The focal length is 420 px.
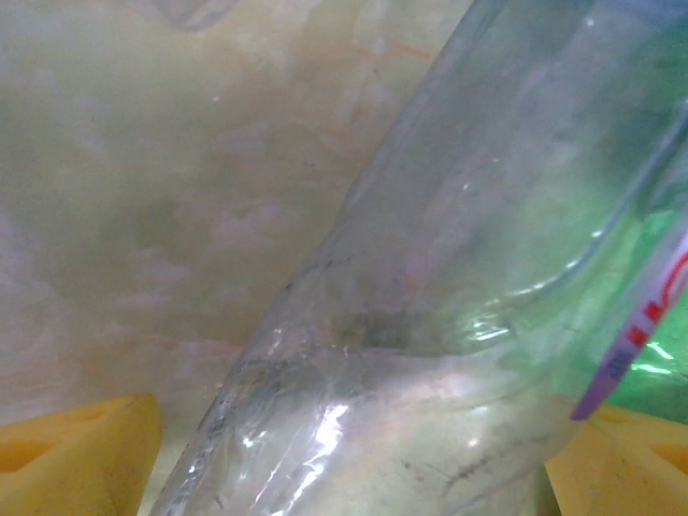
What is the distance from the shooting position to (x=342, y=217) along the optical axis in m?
0.097

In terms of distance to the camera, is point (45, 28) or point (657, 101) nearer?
point (45, 28)

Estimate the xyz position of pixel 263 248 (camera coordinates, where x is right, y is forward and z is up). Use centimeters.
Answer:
(-1.8, 9.6, 0.2)

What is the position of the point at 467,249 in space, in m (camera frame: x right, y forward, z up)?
(0.028, 0.096, 0.002)

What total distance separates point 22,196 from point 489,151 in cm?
9.9

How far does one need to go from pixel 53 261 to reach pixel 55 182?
0.054ft

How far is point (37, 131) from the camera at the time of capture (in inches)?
3.19

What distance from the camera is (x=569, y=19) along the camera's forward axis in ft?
0.323

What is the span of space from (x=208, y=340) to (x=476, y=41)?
92 millimetres

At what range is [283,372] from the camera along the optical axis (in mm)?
88

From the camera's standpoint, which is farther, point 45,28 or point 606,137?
point 606,137

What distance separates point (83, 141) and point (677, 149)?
134mm

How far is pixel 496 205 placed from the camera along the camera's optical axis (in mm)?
98

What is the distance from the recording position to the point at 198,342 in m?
0.097

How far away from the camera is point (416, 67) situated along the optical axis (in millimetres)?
95

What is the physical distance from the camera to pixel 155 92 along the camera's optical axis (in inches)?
3.32

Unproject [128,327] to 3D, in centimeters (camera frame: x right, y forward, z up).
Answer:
(-4.7, 9.2, -1.5)

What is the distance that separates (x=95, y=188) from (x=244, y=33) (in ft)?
0.144

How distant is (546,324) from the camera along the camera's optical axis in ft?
0.312

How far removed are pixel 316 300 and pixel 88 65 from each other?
2.55 inches
